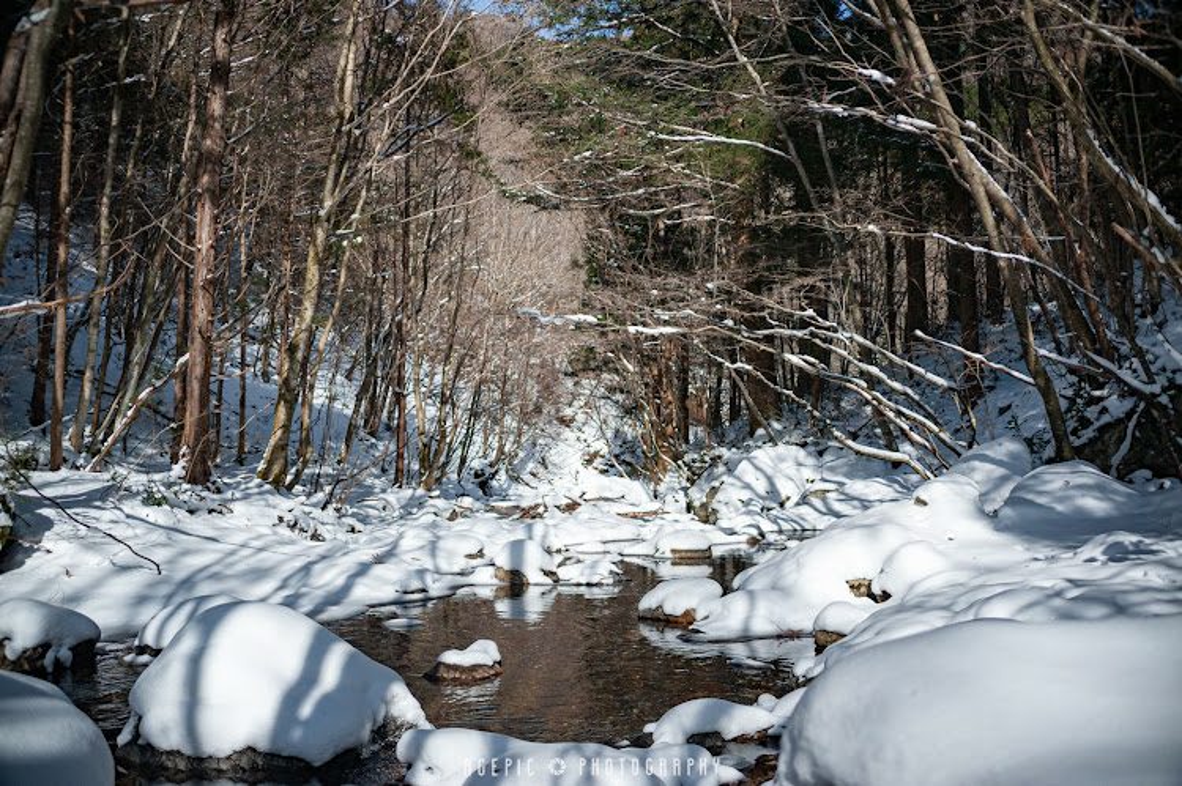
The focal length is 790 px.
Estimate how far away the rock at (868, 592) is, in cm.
642.6
